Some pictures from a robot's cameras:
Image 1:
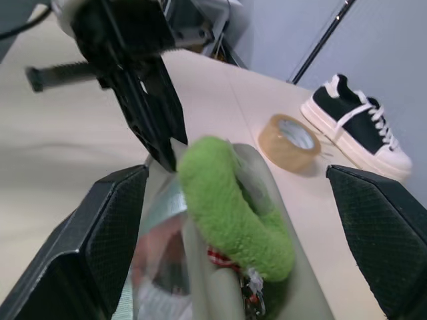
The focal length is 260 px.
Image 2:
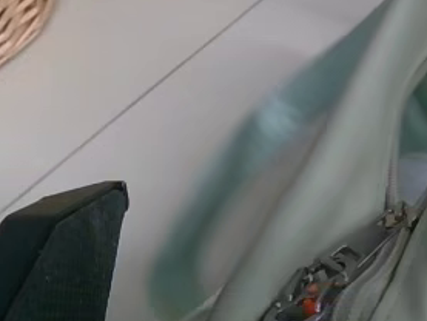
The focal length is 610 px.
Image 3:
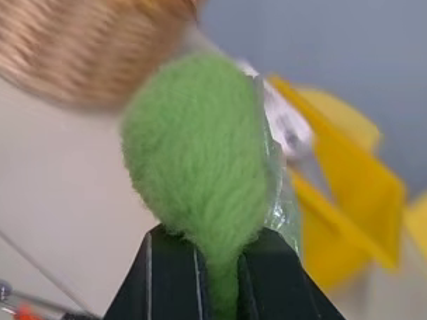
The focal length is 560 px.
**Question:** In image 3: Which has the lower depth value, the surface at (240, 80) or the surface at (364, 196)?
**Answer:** Comparing how far the surface at (240, 80) and the surface at (364, 196) are from the camera, the nearer is the surface at (240, 80).

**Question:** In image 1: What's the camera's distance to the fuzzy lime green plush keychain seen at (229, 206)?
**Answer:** Along the camera's viewing axis, the fuzzy lime green plush keychain seen at (229, 206) is 92 millimeters out.

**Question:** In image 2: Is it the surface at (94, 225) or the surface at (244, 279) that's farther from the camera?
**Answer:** From the camera's viewpoint, the farther of the surface at (94, 225) and the surface at (244, 279) is the surface at (244, 279).

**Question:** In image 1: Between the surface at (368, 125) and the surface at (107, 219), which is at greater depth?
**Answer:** Between the surface at (368, 125) and the surface at (107, 219), the object deeper in the scene is the surface at (368, 125).

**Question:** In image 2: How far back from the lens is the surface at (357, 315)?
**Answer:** The distance between the lens and the surface at (357, 315) is 112 millimeters.

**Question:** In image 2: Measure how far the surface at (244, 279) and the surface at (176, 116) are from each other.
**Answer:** The 3D distance between the surface at (244, 279) and the surface at (176, 116) comes to 270 millimeters.

